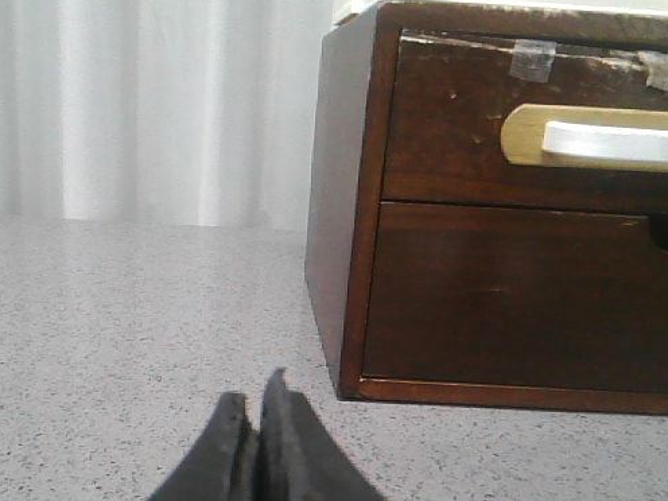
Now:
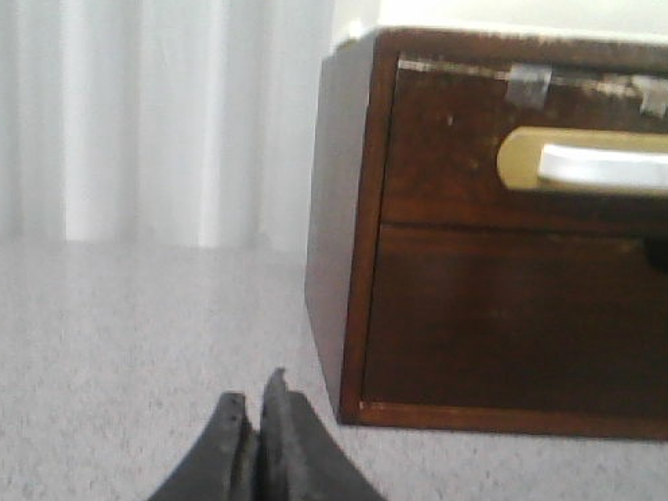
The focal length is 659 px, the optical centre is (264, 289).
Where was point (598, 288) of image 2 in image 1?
[600, 265]
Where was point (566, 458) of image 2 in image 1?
[564, 434]
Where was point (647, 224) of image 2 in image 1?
[650, 200]
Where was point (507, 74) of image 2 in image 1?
[511, 49]
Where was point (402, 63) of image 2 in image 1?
[404, 36]
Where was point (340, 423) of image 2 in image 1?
[339, 398]
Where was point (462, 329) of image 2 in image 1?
[463, 305]
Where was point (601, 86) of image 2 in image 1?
[606, 61]
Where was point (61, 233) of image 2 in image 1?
[59, 212]
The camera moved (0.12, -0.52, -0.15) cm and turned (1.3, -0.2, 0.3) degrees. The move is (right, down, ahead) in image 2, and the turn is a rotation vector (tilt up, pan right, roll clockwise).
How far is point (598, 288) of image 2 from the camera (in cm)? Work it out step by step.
Match in image 1: (600, 265)
Lens distortion: small
Corrected for the turn = (600, 265) rotated by (-1.3, 0.2, -0.3) degrees = (603, 278)
Shift in y = 278 − 288 = -10 px
Pixels from centre = 278 − 289 = -11 px
Depth = (focal length × move down − pixels from centre × move ahead) ÷ shift = (659 × (-0.52) − (-11) × (-0.15)) ÷ (-10) = (-342.68 − 1.65) ÷ (-10) = -344.33 ÷ (-10) = 34.4 cm
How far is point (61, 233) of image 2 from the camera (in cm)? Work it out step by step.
Match in image 1: (59, 212)
Lens distortion: small
Corrected for the turn = (59, 212) rotated by (-1.3, 0.2, -0.3) degrees = (62, 228)
Shift in y = 228 − 233 = -5 px, too small to triangulate
Estimated depth ≈ 77.9 cm
